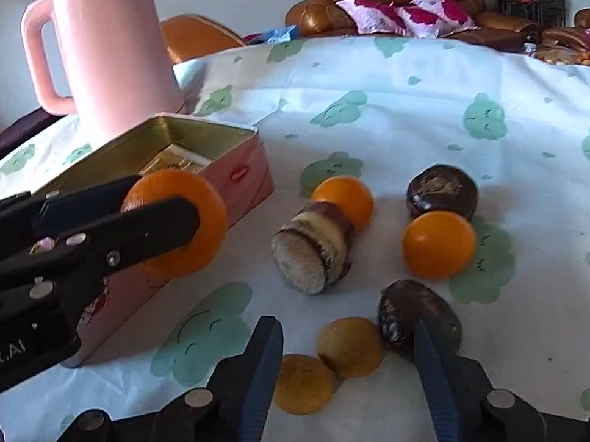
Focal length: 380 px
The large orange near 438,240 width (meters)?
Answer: 0.038m
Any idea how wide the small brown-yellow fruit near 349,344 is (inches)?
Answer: 1.1in
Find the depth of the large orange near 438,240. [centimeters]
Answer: 18.2cm
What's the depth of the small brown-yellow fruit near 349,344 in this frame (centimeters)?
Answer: 14.3cm
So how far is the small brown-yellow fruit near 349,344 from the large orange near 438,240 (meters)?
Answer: 0.071m
